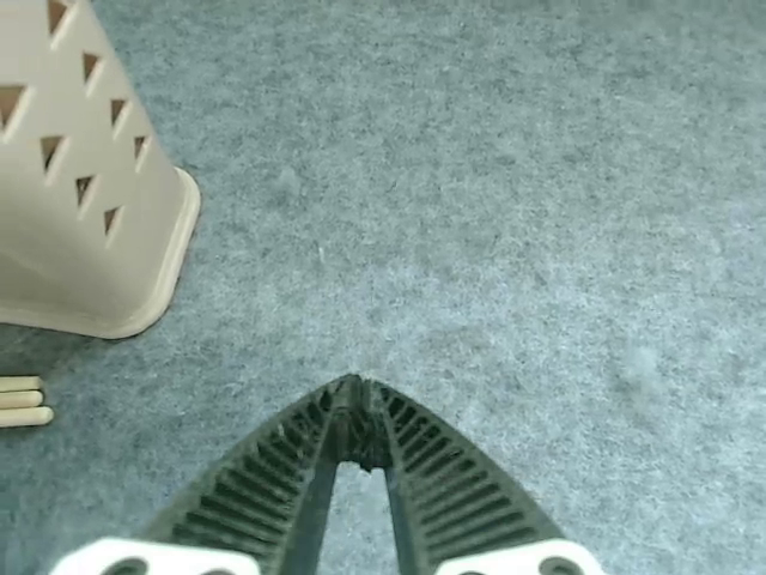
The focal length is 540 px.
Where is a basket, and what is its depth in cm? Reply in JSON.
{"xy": [84, 204], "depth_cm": 14.4}
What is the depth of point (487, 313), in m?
0.200
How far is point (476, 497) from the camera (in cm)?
8.9
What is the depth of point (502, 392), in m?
0.188
